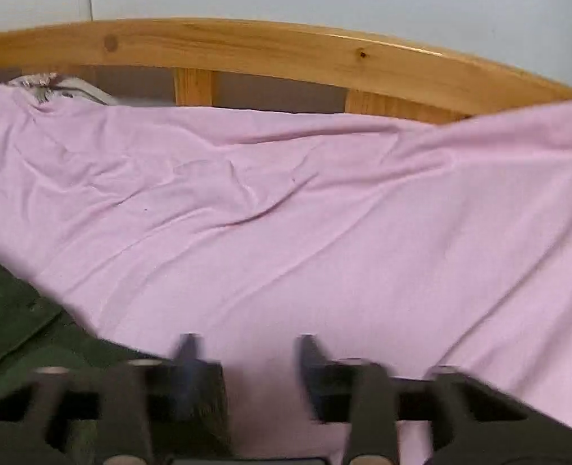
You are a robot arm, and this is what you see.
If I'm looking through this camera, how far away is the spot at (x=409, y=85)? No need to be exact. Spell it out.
fourteen inches

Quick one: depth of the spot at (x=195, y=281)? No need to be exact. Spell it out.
twelve inches

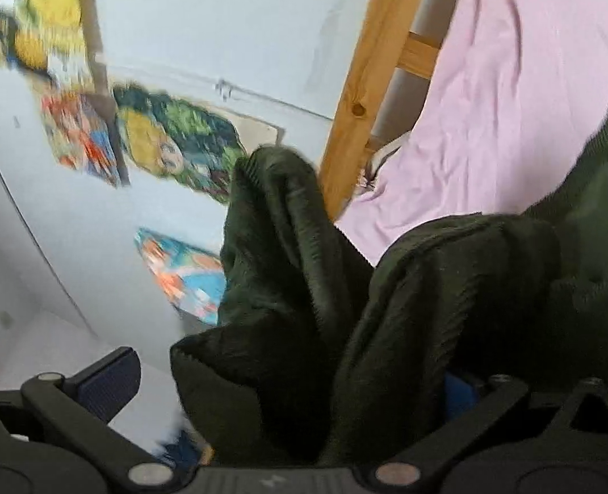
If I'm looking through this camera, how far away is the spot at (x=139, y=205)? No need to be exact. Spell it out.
forty-two inches

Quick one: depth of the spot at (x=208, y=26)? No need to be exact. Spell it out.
twenty-two inches

